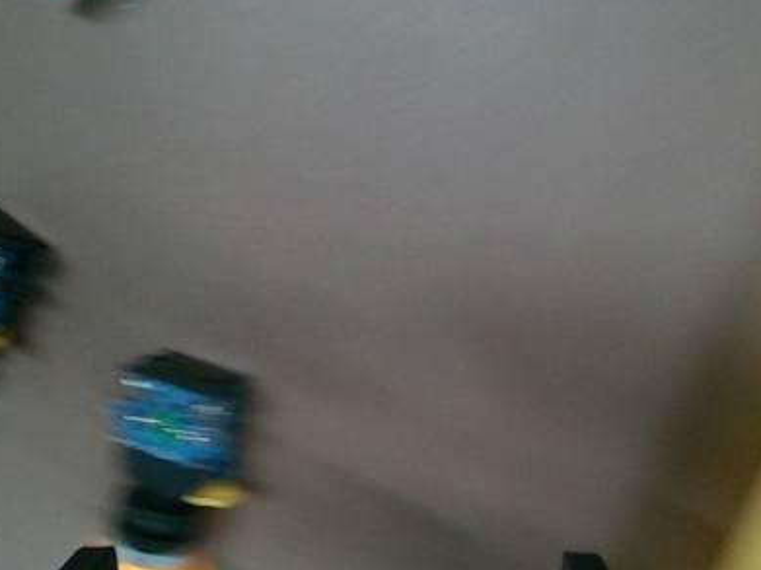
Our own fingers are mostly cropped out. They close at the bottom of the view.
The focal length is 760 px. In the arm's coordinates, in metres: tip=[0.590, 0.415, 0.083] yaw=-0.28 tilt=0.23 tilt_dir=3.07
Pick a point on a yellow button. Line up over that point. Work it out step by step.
Yellow button: pixel (218, 495)
Going straight down, the gripper lands at: (417, 436)
Offset right in the image: about -0.062 m
Offset up in the image: about -0.017 m
Image right, in the arm's axes = (cos(yaw), sin(yaw)) = (cos(-0.28), sin(-0.28)) = (0.961, -0.276)
Image up, in the arm's axes = (-sin(yaw), cos(yaw)) = (0.276, 0.961)
Move = offset right * image right + offset up * image up = -0.062 * (0.961, -0.276) + (-0.017) * (0.276, 0.961) = (-0.064, 0.001) m
Target = tip + move = (0.590, 0.415) + (-0.064, 0.001) = (0.526, 0.416) m
Distance to move = sqrt((-0.064)^2 + 0.001^2) = 0.064 m
Lined up before moving (within 0.02 m)? 0.064 >= 0.02, so no
